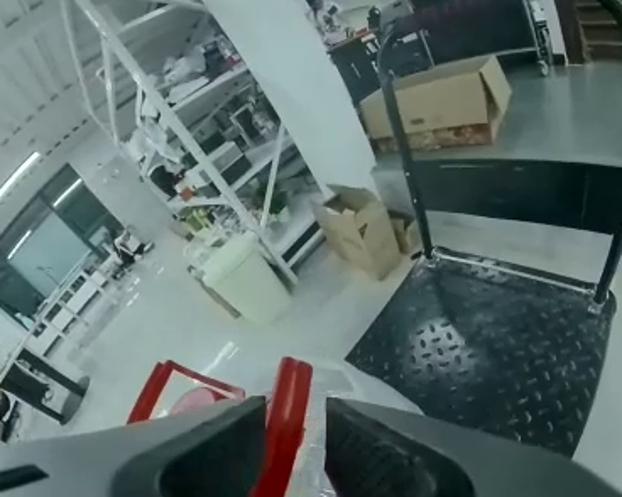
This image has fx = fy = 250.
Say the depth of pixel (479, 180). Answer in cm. Estimated at 52.8 cm.
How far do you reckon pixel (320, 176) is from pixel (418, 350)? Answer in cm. approx 97.2 cm
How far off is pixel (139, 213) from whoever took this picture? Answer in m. 4.735 m, roughly.
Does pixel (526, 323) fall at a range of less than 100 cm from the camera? Yes.
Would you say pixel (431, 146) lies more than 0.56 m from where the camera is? Yes.
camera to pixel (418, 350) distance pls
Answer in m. Around 0.630 m.
